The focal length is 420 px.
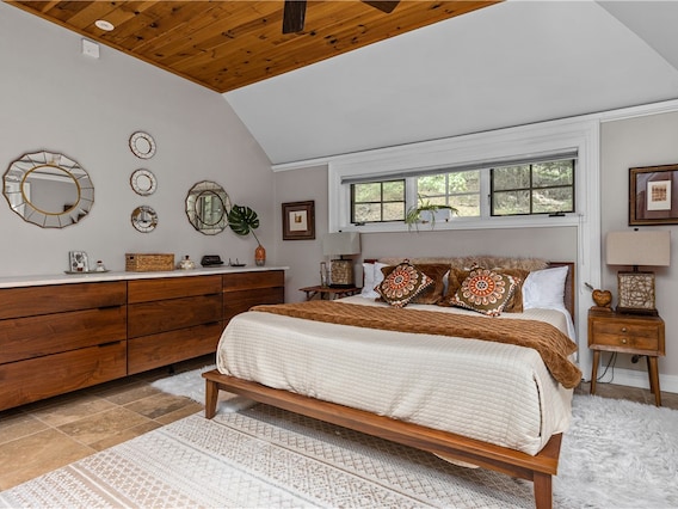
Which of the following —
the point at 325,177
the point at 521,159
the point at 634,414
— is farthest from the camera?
the point at 325,177

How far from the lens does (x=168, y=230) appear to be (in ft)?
13.6

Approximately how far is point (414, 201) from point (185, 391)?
9.23ft

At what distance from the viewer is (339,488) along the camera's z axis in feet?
6.27

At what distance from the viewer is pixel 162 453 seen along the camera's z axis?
7.36 ft

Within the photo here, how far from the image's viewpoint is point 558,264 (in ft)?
11.5

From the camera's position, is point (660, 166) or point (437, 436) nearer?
point (437, 436)

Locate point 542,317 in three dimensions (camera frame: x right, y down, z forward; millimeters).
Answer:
(1348, 415, 2746)

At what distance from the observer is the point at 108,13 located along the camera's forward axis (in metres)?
3.11

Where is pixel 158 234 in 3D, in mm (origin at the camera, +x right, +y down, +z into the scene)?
(-1745, -190, 4039)

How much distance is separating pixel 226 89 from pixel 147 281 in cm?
233

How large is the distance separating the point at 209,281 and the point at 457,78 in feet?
9.24

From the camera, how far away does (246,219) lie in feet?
15.4

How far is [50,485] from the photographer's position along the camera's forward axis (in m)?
1.94

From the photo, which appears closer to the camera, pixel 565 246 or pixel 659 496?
pixel 659 496

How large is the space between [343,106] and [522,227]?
6.75 ft

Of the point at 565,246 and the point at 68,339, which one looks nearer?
the point at 68,339

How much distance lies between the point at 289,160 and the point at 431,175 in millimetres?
1841

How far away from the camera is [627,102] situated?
3.20 m

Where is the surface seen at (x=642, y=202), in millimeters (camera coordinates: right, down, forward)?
(2330, -398, 3175)

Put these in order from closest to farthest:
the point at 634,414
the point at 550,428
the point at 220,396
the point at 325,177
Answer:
1. the point at 550,428
2. the point at 634,414
3. the point at 220,396
4. the point at 325,177

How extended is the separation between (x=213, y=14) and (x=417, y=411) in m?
3.06

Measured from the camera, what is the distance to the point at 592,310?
3159mm
